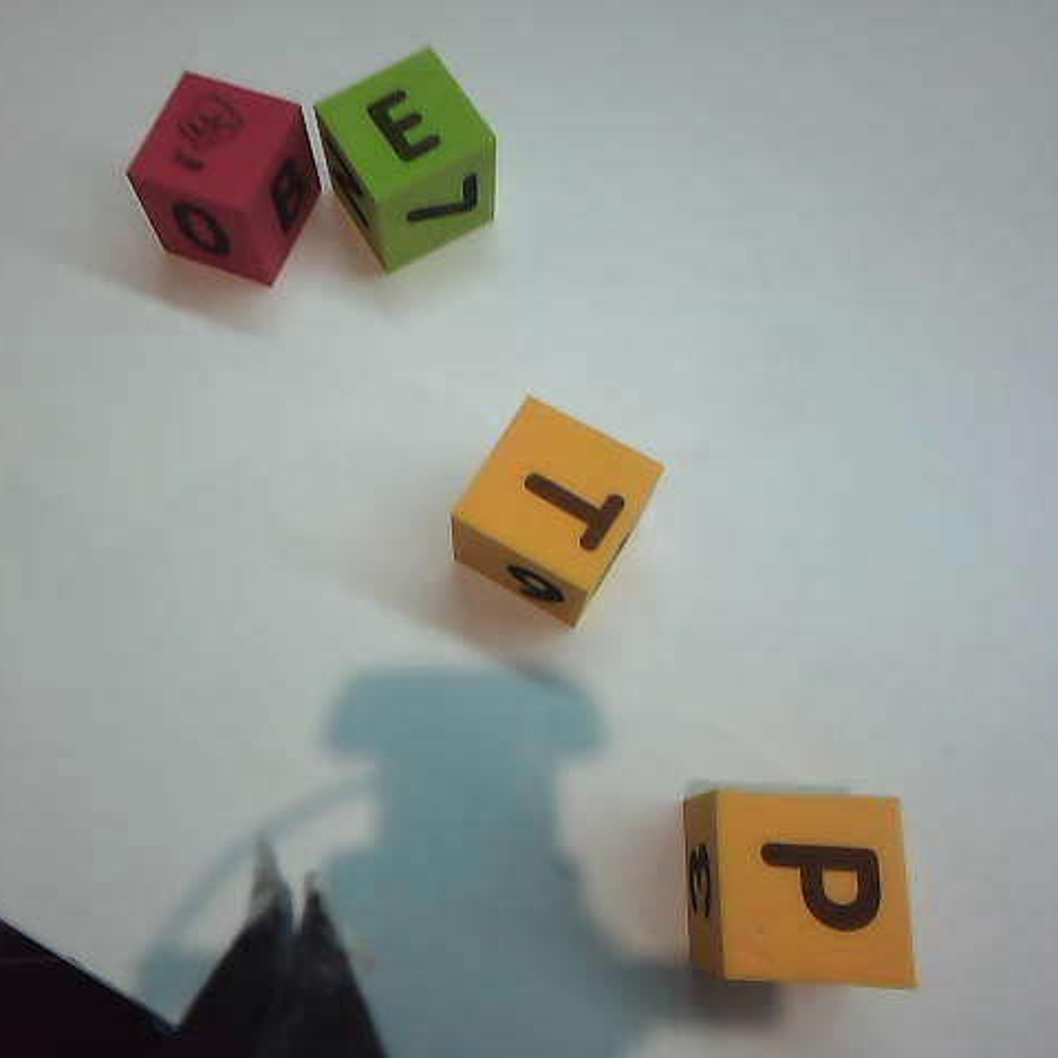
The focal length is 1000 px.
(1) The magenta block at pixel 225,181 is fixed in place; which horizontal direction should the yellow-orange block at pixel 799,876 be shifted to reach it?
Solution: left
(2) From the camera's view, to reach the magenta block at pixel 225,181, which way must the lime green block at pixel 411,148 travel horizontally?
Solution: left
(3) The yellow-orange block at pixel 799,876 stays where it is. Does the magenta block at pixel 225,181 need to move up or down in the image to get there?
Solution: down
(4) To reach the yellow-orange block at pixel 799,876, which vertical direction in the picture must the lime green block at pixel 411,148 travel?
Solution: down
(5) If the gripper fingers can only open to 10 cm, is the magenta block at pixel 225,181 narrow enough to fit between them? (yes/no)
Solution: yes
